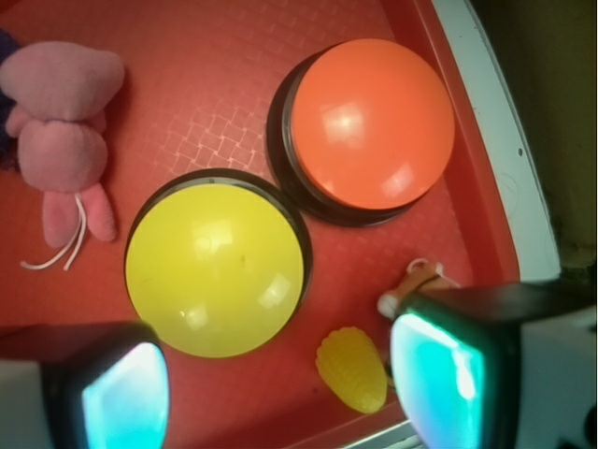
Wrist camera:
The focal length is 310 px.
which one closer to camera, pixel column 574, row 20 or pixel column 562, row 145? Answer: Pixel column 574, row 20.
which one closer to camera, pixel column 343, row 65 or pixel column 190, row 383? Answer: Pixel column 343, row 65.
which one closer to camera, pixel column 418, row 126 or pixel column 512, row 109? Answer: Pixel column 418, row 126.
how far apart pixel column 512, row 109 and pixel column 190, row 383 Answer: Roughly 233 mm.
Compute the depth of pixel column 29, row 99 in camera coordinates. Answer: Roughly 107 mm.
